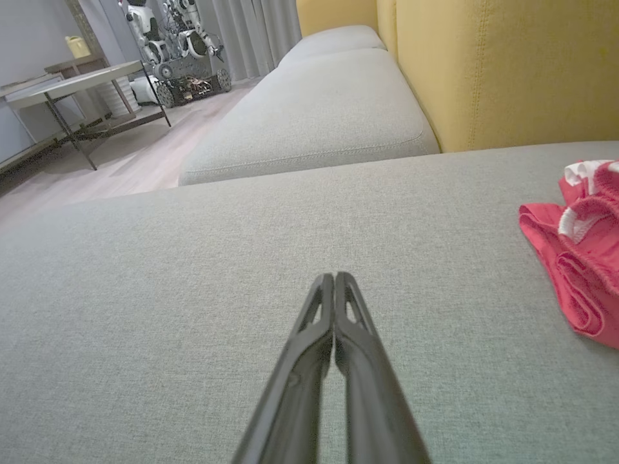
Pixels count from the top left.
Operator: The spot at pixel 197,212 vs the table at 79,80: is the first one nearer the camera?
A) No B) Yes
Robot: B)
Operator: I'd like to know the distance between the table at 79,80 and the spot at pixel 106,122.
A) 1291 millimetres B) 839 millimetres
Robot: A)
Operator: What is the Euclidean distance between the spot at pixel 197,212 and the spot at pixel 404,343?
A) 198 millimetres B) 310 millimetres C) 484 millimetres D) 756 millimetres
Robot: B)
